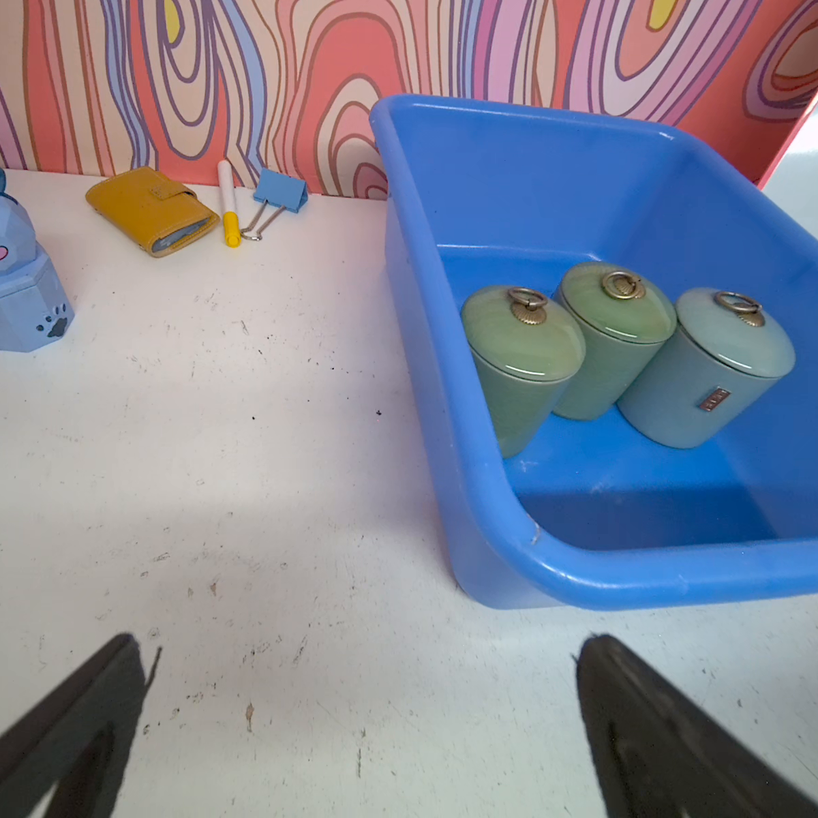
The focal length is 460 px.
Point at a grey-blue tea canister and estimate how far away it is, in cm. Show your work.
Pixel: (727, 353)
Edges: (672, 335), (738, 414)
Size in pixels = √((738 − 672)² + (414 − 335)²) = 103 px
True size ≈ 7.0 cm
Depth = focal length × true size ÷ size in pixels = 460 × 7.0 ÷ 103 = 31.3 cm
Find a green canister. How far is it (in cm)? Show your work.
Pixel: (618, 305)
Edges: (614, 402), (617, 265)
Size in pixels = √((617 − 614)² + (402 − 265)²) = 137 px
True size ≈ 9.1 cm
Depth = focal length × true size ÷ size in pixels = 460 × 9.1 ÷ 137 = 30.6 cm
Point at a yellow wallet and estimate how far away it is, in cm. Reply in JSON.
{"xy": [150, 206], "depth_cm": 42.7}
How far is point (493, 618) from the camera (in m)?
0.264
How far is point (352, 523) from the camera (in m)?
0.288
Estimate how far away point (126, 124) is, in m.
0.481
